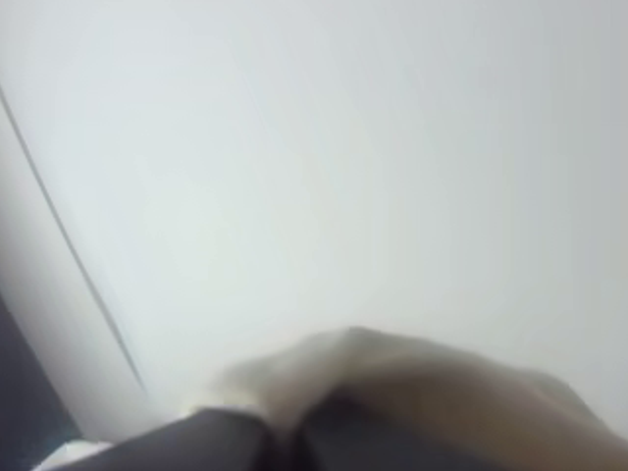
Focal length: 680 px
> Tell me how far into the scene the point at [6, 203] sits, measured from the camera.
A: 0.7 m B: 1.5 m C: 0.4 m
B
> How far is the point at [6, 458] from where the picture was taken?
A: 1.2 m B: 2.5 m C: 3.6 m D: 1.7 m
D
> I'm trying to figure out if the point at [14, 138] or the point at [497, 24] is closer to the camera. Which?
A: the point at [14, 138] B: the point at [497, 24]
B
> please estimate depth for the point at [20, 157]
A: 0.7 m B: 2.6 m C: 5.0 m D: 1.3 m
D
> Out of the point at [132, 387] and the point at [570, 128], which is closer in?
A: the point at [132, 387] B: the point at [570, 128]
B
